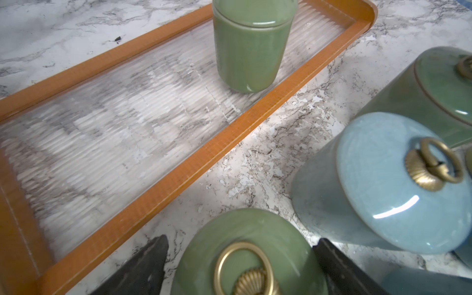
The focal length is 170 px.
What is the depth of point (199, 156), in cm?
15.8
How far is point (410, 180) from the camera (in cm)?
8.3
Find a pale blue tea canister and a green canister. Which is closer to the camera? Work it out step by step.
Pale blue tea canister: pixel (382, 188), depth ≈ 8.3 cm
Green canister: pixel (251, 23), depth ≈ 12.4 cm
Comparison: 8.3 < 12.4
Closer: pale blue tea canister
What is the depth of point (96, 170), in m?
0.164
